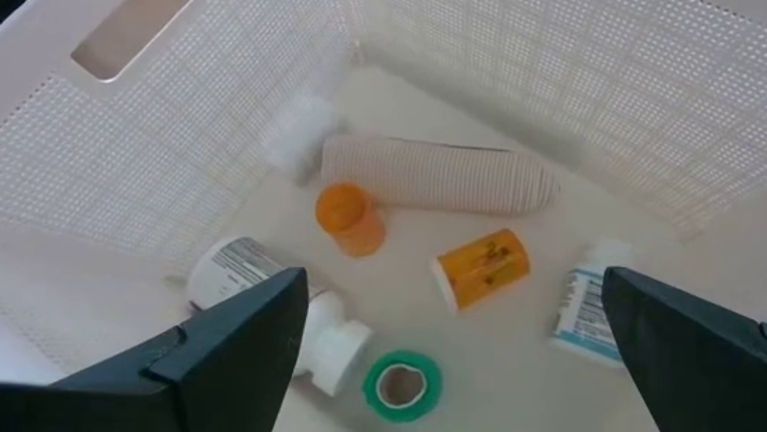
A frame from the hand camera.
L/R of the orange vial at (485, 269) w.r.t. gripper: Right
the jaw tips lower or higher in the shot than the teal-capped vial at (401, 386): Higher
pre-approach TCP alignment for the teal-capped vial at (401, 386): 28 mm to the left, 169 mm down
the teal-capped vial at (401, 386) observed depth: 321 mm
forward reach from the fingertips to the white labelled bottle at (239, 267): 180 mm
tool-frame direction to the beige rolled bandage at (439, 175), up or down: Down
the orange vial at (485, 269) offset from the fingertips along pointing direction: 210 mm
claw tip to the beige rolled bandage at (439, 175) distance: 266 mm
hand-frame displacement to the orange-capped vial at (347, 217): 71 mm to the left, 66 mm down, 227 mm forward
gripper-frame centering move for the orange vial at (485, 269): 33 mm to the right, 100 mm down
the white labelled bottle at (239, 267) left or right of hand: Left
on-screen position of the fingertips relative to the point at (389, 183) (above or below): Below
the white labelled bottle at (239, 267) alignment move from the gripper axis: 138 mm to the left, 85 mm down
